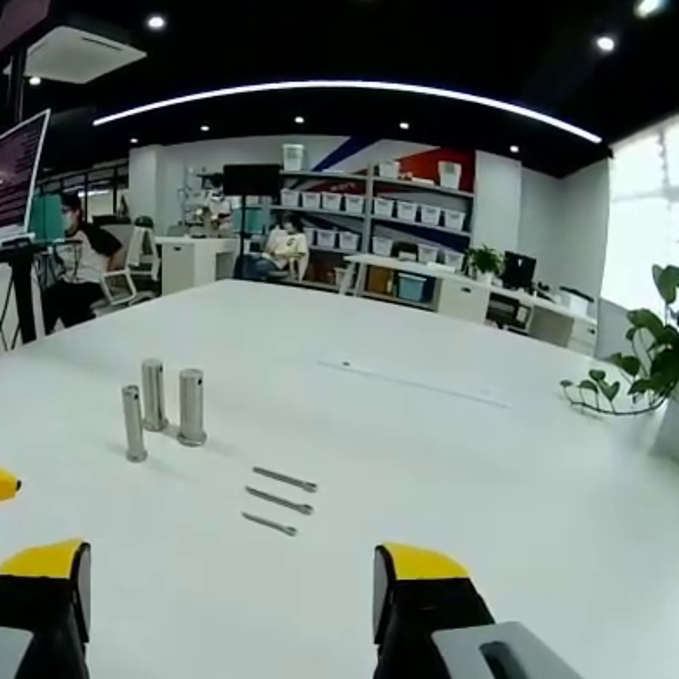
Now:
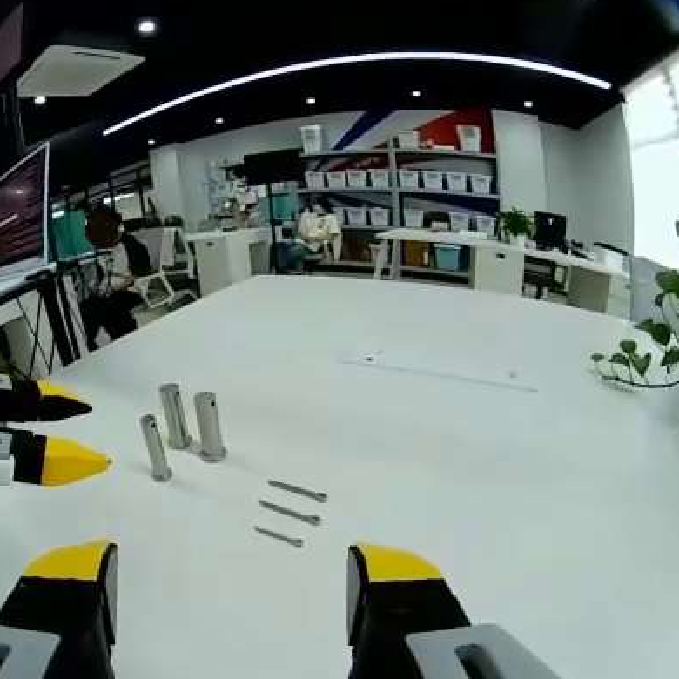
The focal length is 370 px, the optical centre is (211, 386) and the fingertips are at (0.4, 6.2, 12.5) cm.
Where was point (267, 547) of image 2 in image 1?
[254, 534]
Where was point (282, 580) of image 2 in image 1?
[271, 569]
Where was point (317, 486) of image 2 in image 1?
[306, 476]
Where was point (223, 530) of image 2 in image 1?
[206, 514]
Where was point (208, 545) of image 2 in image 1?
[191, 530]
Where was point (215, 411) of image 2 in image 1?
[200, 391]
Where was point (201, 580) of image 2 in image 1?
[185, 567]
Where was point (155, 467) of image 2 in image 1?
[131, 446]
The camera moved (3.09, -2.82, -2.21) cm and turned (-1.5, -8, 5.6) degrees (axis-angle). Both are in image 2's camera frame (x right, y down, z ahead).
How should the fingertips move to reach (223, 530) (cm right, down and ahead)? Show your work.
Match in image 1: (206, 514)
Lens distortion: small
Corrected for the turn = (206, 514) rotated by (1.5, 8, -5.6) degrees = (270, 502)
Parallax in x = 270 - 223 = 47 px
Pixels from centre = 270 - 211 = 59 px
Depth = (focal length * move right - pixels from centre * move ahead) / parallax = (370 * 3.09 - 59 * (-2.21)) / 47 = (1143.3 - (-130.39)) / 47 = 1273.69 / 47 = 27.1 cm
Right of the camera ~ 0.9 cm
Down from the camera ~ 11.1 cm
Offset = (right, down, depth) - fingertips = (0.9, 11.1, 27.1) - (0.4, 6.2, 12.5) = (0.5, 4.9, 14.6) cm
Between the fingers? no
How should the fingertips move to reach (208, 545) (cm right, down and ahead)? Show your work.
Match in image 1: (191, 530)
Lens distortion: small
Corrected for the turn = (191, 530) rotated by (1.5, 8, -5.6) degrees = (256, 518)
Parallax in x = 256 - 208 = 48 px
Pixels from centre = 256 - 211 = 45 px
Depth = (focal length * move right - pixels from centre * move ahead) / parallax = (370 * 3.09 - 45 * (-2.21)) / 48 = (1143.3 - (-99.45)) / 48 = 1242.75 / 48 = 25.9 cm
Right of the camera ~ -0.3 cm
Down from the camera ~ 11.9 cm
Offset = (right, down, depth) - fingertips = (-0.3, 11.9, 25.9) - (0.4, 6.2, 12.5) = (-0.7, 5.7, 13.4) cm
Between the fingers? no
